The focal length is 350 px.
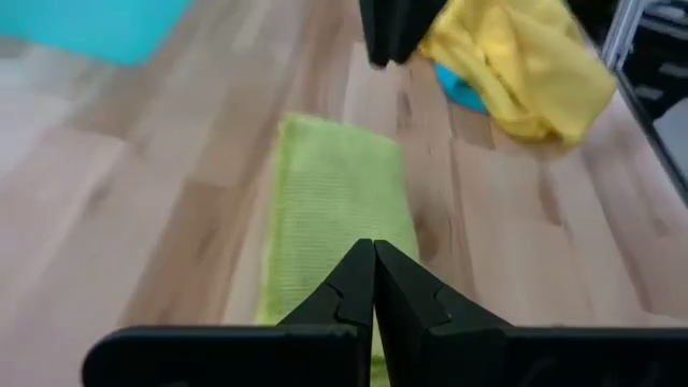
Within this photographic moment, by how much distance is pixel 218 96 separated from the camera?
25.9cm

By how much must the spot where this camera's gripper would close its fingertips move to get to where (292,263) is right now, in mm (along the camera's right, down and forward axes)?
(-35, 12, 53)

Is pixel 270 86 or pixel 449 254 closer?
pixel 449 254

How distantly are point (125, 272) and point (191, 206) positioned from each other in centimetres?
4.9

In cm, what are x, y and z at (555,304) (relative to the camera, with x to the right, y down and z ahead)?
(13.5, 7.0, 22.3)

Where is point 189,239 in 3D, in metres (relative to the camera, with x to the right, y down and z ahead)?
(-0.088, 0.024, 0.195)

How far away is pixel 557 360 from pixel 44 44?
0.344 meters

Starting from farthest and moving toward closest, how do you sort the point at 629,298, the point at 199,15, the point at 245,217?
the point at 199,15 > the point at 629,298 > the point at 245,217

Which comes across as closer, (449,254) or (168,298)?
(168,298)

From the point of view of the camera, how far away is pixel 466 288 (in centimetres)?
21.6

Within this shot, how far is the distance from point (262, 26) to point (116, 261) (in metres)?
0.243

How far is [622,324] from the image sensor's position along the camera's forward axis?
227 millimetres

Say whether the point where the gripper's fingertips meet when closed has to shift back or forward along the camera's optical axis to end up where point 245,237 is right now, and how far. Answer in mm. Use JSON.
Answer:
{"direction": "forward", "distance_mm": 93}

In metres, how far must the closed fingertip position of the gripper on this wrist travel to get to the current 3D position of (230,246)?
0.117

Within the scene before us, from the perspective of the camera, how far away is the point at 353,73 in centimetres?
31.2

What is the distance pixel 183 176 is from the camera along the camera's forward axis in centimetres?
21.5

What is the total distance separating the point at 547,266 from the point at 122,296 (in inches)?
10.24

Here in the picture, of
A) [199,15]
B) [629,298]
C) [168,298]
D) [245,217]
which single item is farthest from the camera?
[199,15]

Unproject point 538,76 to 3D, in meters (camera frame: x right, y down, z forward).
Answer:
(0.175, -0.110, 0.315)

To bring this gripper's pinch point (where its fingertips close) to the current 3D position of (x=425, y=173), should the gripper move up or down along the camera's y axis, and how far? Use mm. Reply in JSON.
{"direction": "up", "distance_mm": 37}

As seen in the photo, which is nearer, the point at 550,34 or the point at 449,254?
the point at 449,254

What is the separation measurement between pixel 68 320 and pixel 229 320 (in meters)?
0.072

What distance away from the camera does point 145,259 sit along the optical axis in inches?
7.20

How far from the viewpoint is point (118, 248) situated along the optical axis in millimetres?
183

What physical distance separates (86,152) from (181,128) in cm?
5.6

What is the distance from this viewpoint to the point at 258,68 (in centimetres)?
28.7

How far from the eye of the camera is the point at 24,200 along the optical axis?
18.5 centimetres
